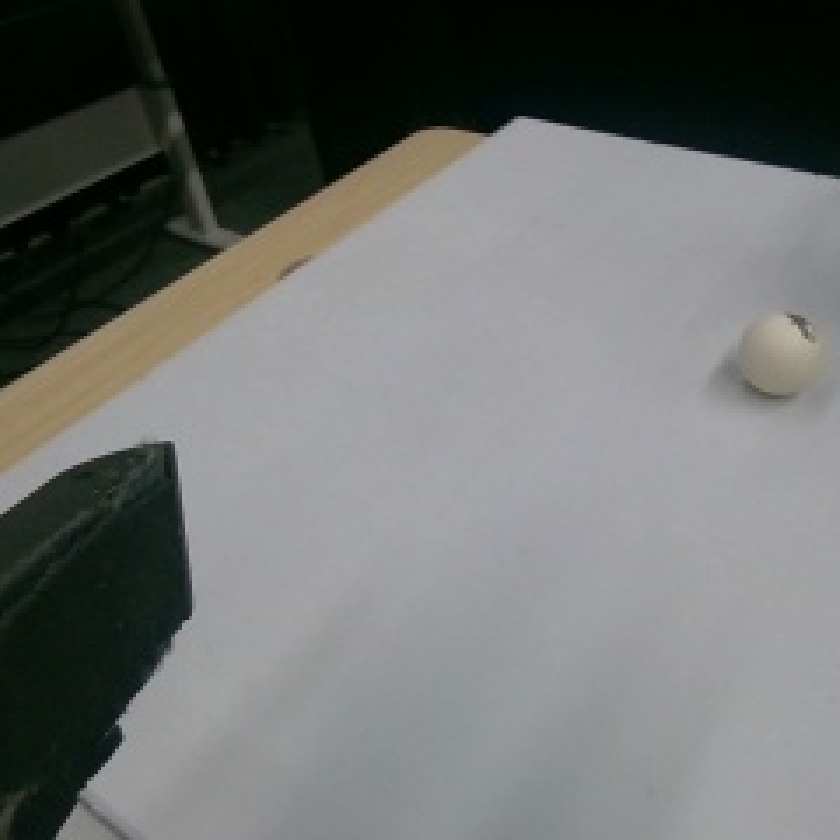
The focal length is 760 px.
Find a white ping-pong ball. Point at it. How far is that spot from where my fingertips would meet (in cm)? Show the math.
Where the fingertips would meet: pixel (555, 470), depth ≈ 11.4 cm
White ping-pong ball: pixel (782, 351), depth ≈ 35.4 cm
Forward = object depth - fingertip depth = 35.4 - 11.4 = 24.0 cm
Right of the fingertips ≈ 12.7 cm
Down from the fingertips ≈ -4.0 cm
Straight-line distance = √(forward² + right² + down²) = √(24.0² + 12.7² + (-4.0)²) = 27.4 cm
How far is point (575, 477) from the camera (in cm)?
35.2
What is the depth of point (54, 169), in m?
1.655
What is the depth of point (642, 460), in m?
0.358
